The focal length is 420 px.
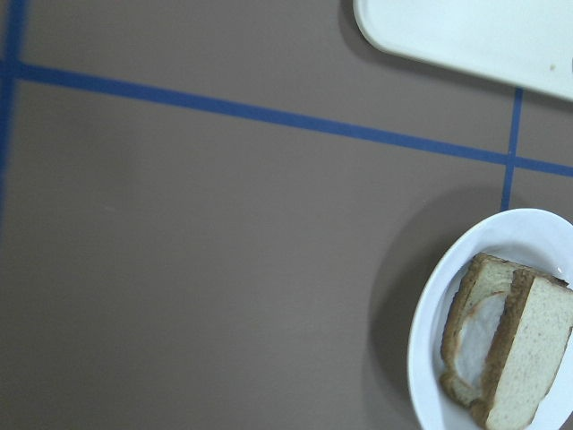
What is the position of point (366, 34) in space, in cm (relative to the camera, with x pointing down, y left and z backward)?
(-13.6, -5.9, -30.9)

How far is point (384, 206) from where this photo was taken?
0.335m

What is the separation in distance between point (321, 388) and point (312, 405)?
0.049ft

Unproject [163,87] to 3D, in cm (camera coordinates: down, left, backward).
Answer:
(-8.6, 8.2, -27.5)

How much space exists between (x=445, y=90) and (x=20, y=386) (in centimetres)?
37.7

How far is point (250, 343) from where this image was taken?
12.12 inches

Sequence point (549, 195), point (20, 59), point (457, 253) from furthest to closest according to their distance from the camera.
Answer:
point (549, 195) > point (457, 253) > point (20, 59)

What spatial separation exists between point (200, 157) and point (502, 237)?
25.4cm

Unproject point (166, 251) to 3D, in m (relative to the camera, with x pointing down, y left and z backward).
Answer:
(0.023, 0.082, -0.284)

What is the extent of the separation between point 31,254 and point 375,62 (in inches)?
10.88

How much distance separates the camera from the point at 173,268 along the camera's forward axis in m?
0.286

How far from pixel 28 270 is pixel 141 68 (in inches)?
5.77

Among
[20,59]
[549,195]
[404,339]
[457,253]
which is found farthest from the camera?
[549,195]

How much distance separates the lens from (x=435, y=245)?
13.90 inches

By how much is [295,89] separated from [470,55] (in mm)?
159

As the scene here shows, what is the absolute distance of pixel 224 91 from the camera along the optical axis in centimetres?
28.8

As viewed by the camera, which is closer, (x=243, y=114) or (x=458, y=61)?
(x=243, y=114)

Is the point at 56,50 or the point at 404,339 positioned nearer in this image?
the point at 56,50

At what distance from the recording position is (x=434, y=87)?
0.342 meters

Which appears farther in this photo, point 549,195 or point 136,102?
point 549,195

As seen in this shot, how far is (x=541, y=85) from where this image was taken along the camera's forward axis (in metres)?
0.371

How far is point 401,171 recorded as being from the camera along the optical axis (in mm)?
337

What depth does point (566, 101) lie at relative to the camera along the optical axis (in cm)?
38.9
